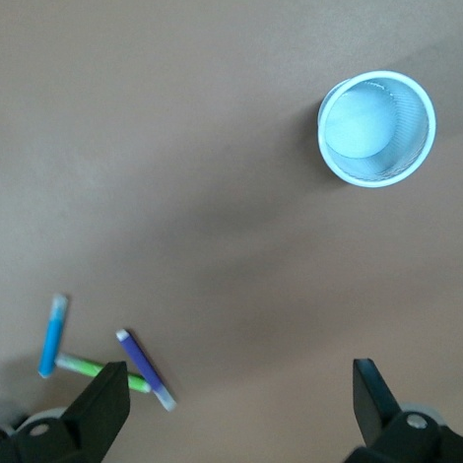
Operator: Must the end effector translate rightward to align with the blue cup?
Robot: Yes
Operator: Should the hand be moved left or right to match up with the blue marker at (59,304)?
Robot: left
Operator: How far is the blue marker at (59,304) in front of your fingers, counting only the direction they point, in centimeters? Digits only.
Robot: 32.6
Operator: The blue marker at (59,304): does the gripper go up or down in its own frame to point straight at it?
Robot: down
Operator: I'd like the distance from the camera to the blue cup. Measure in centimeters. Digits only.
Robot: 37.6
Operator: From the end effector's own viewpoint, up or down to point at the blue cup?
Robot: up
